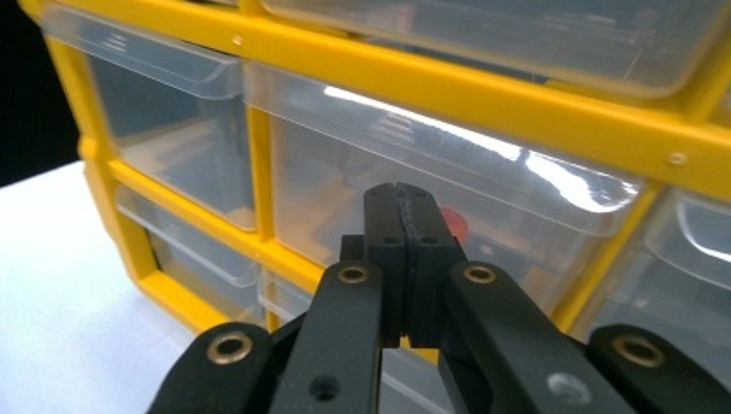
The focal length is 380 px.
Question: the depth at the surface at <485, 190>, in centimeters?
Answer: 10.4

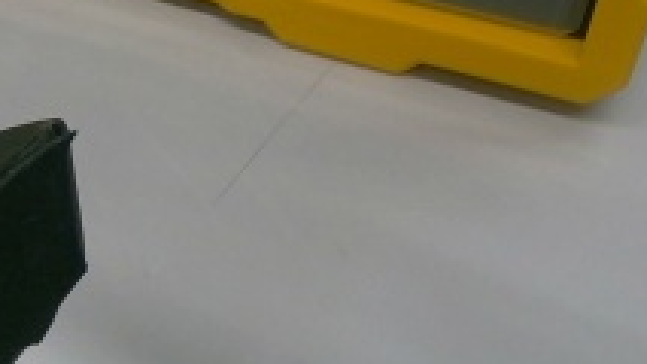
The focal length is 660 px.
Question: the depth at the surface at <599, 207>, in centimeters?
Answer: 19.5

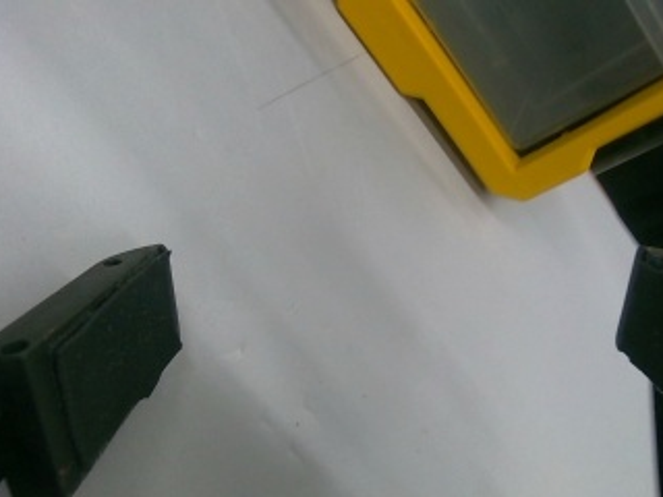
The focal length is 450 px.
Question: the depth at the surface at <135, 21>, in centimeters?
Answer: 13.3

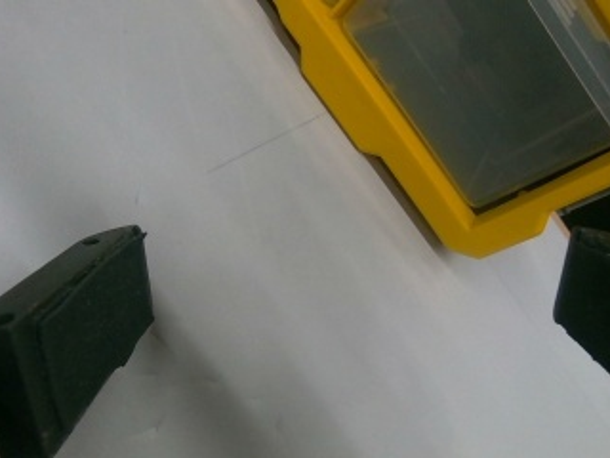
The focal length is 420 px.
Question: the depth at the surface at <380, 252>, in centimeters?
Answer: 18.4

